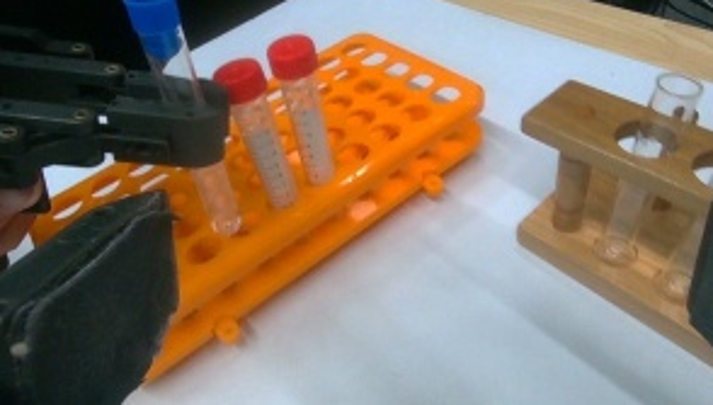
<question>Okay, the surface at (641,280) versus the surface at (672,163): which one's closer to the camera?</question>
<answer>the surface at (672,163)</answer>
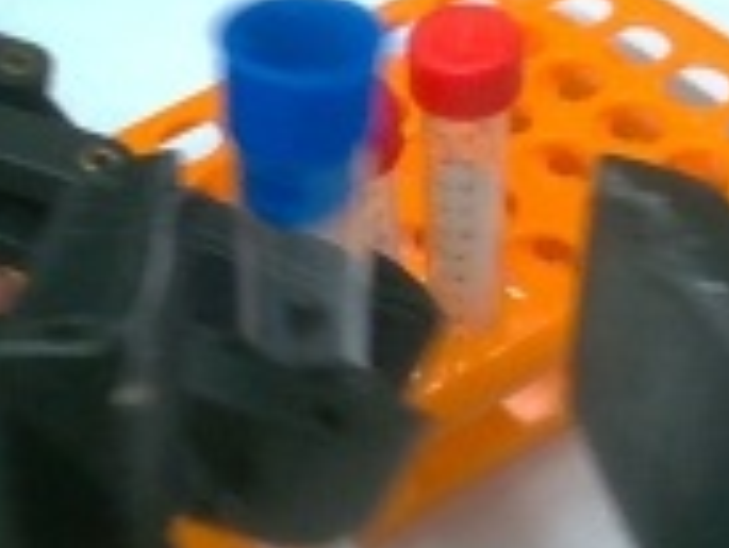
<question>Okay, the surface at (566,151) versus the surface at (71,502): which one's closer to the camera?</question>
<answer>the surface at (71,502)</answer>
